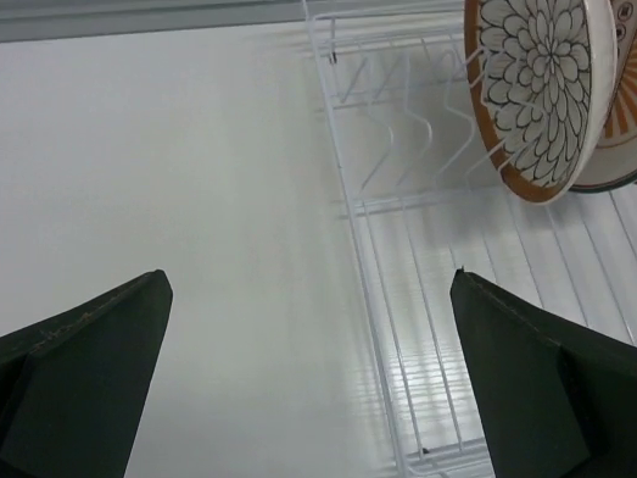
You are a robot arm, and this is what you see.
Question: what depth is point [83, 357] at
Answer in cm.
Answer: approx. 10.1cm

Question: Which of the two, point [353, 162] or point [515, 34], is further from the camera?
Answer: point [353, 162]

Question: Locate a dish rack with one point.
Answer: [352, 218]

